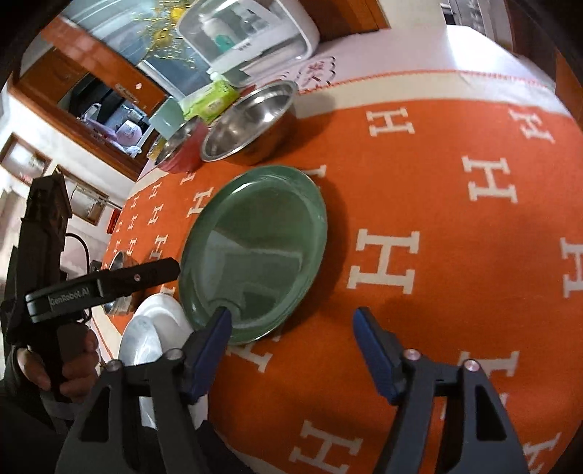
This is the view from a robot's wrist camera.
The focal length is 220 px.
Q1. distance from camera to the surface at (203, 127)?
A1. About 31.7 centimetres from the camera.

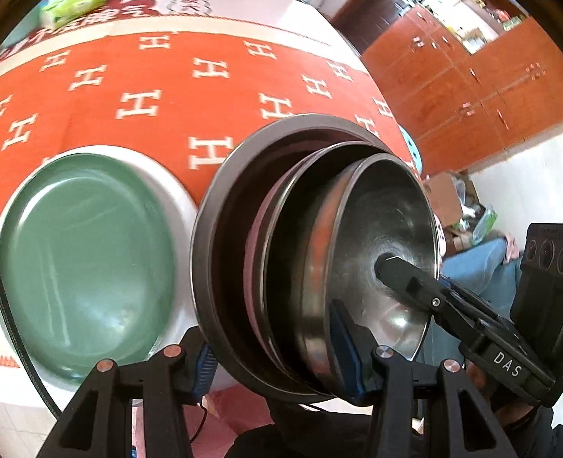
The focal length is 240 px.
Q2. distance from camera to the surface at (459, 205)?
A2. About 113.3 centimetres from the camera.

